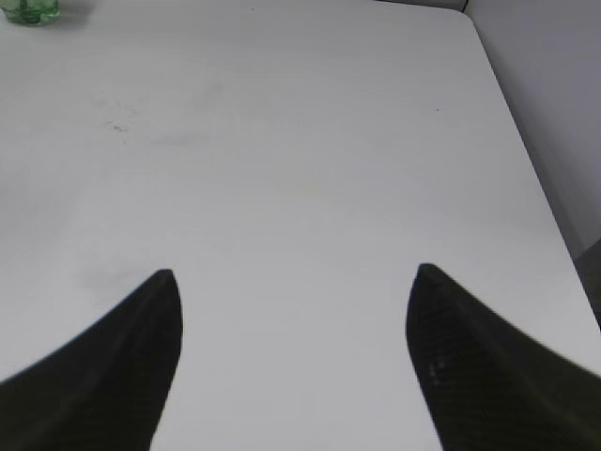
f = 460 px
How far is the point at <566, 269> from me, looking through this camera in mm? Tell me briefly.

That's 390 millimetres.

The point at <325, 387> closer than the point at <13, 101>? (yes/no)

yes

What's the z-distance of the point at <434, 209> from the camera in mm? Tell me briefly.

That's 412 millimetres.

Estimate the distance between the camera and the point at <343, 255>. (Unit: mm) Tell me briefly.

Roughly 371 millimetres.

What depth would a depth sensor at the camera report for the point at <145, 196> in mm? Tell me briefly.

About 382 millimetres from the camera.

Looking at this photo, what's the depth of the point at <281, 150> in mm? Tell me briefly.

Estimated at 433 millimetres.

